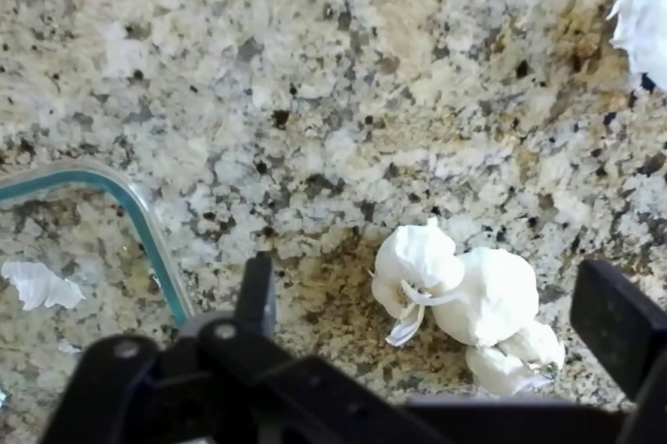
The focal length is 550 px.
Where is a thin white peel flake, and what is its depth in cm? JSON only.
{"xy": [41, 286], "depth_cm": 30.9}
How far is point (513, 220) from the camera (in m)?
0.320
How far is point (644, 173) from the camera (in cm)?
31.5
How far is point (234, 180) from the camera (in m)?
0.297
